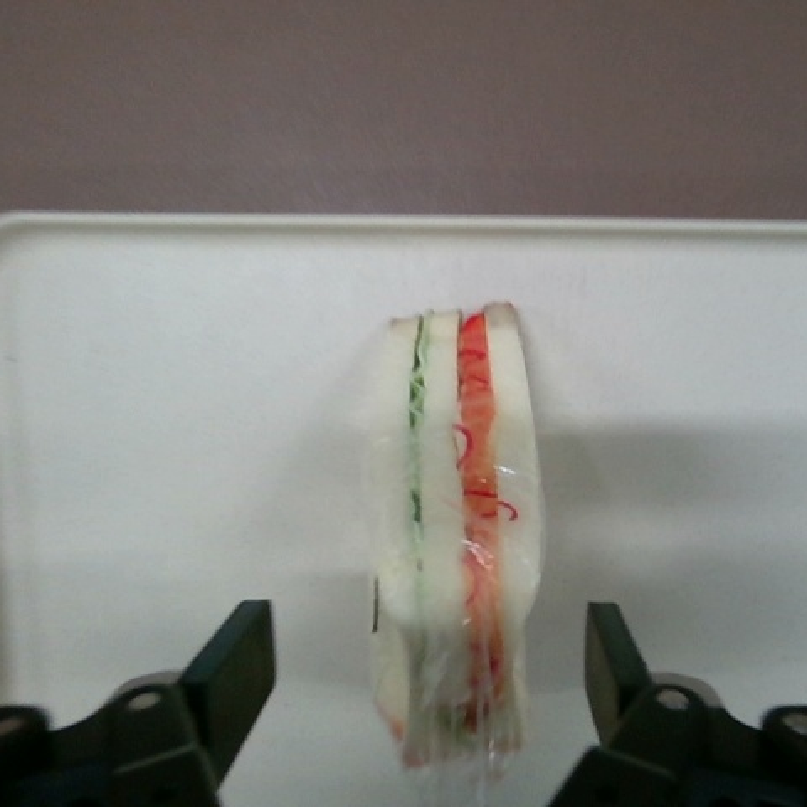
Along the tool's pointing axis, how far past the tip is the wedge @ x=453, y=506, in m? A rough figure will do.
0.03 meters.
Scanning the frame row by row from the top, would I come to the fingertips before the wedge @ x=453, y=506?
No.
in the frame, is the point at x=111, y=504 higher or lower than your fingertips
Higher.
